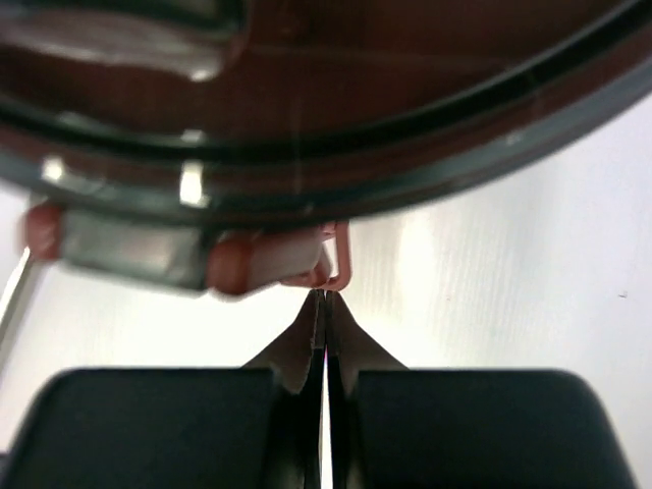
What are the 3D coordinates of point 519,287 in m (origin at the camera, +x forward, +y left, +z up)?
(0.279, -0.133, -0.027)

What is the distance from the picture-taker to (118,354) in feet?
1.019

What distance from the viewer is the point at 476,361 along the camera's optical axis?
0.940 ft

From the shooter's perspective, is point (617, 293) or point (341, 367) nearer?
point (341, 367)

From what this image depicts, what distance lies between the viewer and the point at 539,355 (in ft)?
0.925

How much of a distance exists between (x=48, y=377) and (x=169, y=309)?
12.1cm

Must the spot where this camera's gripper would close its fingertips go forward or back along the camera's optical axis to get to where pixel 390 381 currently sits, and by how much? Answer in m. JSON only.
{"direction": "back", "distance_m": 0.116}

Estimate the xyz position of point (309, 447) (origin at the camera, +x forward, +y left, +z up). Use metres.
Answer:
(0.060, 0.003, -0.030)

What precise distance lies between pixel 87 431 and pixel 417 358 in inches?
11.01

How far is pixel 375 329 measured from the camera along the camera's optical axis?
29.1 cm

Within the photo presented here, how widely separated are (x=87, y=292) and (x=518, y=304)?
32.3 centimetres

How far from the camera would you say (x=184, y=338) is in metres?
0.305

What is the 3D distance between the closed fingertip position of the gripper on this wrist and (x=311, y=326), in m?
0.043

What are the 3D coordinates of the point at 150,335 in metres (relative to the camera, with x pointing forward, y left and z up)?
(0.307, 0.139, -0.067)

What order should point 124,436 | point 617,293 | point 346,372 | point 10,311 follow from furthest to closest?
1. point 10,311
2. point 617,293
3. point 346,372
4. point 124,436

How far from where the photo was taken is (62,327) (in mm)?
313

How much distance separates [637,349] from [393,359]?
28.1cm

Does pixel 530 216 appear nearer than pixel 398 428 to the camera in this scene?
No

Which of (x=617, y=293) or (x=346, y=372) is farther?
(x=617, y=293)

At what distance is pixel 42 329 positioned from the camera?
0.315m

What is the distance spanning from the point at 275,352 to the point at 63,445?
60 millimetres

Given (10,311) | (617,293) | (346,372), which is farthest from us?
(10,311)

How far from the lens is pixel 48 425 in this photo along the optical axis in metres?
0.031

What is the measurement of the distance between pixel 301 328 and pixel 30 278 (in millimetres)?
306

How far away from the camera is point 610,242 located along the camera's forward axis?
0.271m

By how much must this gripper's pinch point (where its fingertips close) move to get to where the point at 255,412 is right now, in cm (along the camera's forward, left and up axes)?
(-11.6, 0.4, 0.6)

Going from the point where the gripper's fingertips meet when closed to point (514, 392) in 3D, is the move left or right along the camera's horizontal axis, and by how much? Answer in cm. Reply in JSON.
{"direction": "right", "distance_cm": 1.7}
